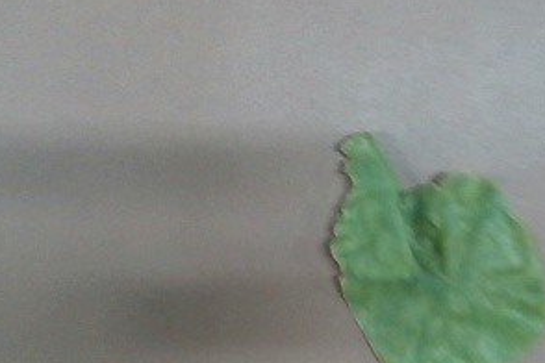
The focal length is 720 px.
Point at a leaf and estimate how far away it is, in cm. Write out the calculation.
Pixel: (442, 271)
Edges: (343, 295), (509, 212)
Size in the image = √((509 - 343)² + (295 - 212)²) = 186 px
Real size ≈ 9.5 cm
Depth = focal length · real size / size in the image = 720 · 9.5 / 186 = 36.8 cm
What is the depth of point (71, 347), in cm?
37.1
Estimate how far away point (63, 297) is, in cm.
36.9
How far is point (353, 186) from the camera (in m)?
0.36
